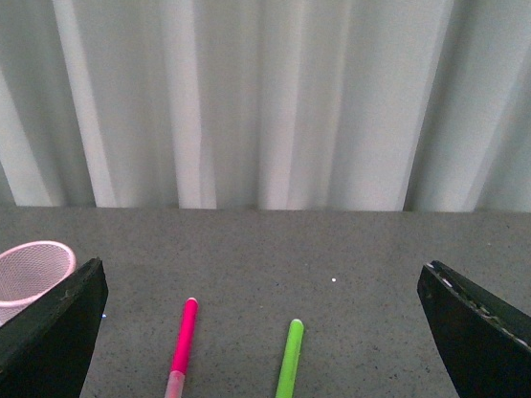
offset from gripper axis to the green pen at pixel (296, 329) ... 6.9 cm to the right; 27.3 cm down.
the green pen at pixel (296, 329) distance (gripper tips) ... 34.9 cm.
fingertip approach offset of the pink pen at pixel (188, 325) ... 21.1 cm.
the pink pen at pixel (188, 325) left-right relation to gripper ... Left.
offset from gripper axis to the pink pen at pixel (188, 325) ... 4.9 cm to the left; 27.4 cm down.
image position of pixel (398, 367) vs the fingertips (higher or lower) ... Lower.
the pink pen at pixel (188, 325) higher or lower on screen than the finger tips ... Lower.
